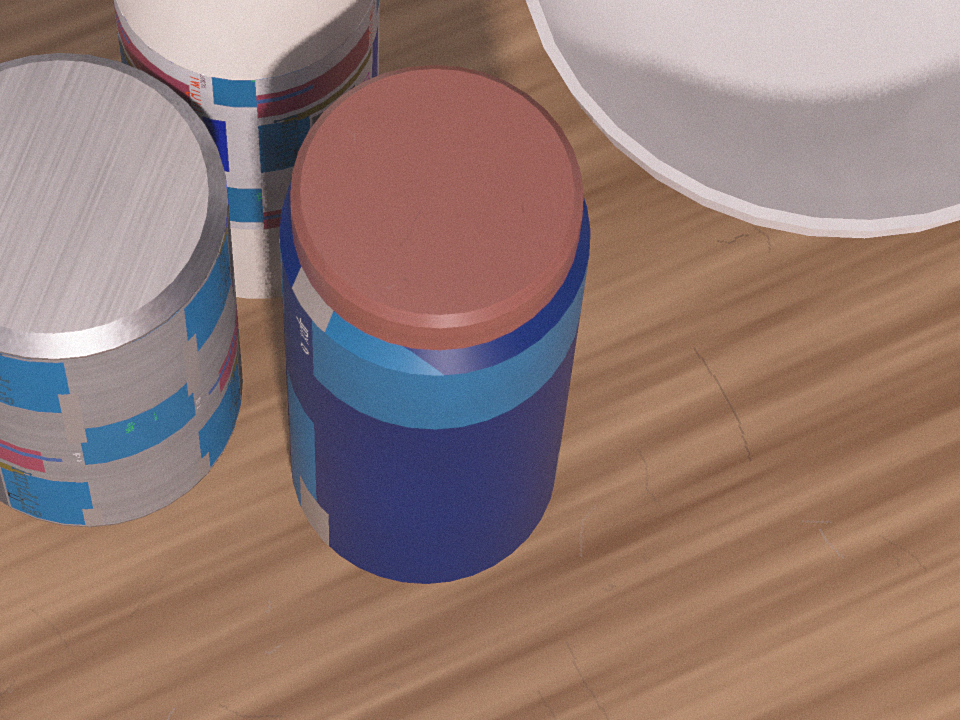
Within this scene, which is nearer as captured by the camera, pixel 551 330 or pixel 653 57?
pixel 551 330

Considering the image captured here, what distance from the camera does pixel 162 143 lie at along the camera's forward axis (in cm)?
72.3

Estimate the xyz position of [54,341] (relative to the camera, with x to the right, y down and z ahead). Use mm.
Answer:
(-90, -4, 704)

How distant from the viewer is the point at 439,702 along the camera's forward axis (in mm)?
789

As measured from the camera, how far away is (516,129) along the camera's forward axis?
67.9 centimetres

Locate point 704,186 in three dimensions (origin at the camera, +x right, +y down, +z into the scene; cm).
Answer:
(5.3, -4.1, 78.8)

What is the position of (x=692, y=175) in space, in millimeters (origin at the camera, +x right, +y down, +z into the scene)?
(53, -46, 824)

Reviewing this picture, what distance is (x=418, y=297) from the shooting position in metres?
0.663

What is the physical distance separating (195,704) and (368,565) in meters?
0.053

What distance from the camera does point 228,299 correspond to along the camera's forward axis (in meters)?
0.749

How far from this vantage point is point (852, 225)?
785 millimetres

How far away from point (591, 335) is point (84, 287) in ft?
0.541

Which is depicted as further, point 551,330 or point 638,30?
point 638,30

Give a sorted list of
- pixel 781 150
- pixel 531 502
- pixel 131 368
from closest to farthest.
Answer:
pixel 131 368 < pixel 531 502 < pixel 781 150

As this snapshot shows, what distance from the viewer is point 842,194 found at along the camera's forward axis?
2.740ft

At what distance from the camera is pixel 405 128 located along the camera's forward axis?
678 millimetres

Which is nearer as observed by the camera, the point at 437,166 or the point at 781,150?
the point at 437,166

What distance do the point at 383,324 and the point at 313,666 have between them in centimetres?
15.0

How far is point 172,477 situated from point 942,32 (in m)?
0.236

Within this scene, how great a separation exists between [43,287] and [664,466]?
0.591 feet

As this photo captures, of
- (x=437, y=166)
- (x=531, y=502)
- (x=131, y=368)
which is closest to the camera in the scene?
(x=437, y=166)

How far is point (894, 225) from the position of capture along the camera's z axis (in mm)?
786

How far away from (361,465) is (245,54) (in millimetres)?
95
